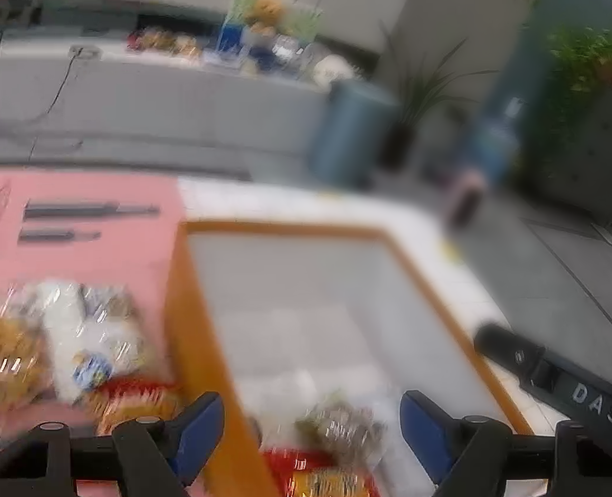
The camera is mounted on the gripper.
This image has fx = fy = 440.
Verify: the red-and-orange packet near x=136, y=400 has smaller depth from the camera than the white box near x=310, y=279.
yes
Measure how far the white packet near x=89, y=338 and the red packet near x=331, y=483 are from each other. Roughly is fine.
8 inches
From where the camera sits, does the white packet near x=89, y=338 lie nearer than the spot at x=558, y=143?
yes
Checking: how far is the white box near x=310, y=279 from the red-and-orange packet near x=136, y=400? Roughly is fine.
9 inches
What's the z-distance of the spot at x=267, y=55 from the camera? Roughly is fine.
62 inches
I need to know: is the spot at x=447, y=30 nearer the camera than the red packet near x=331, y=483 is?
no
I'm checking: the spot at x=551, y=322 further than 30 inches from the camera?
yes
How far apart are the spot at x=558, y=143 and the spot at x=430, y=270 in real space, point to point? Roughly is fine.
88 inches
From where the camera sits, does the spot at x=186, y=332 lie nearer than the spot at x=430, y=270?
yes
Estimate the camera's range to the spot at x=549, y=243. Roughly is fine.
84 inches
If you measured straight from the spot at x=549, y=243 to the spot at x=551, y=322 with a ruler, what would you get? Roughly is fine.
32 inches
